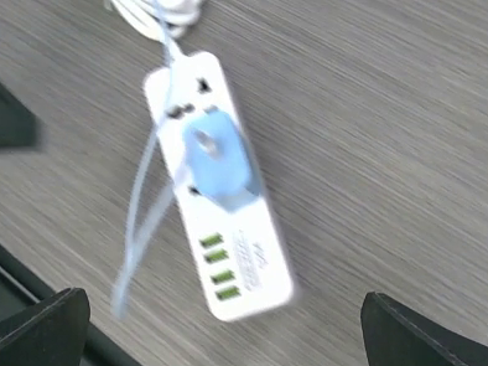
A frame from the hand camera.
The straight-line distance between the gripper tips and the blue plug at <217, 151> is 4.2in.
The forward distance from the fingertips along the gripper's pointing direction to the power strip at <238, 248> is 3.6in.
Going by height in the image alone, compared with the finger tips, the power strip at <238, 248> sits higher.
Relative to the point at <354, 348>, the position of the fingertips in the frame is higher.
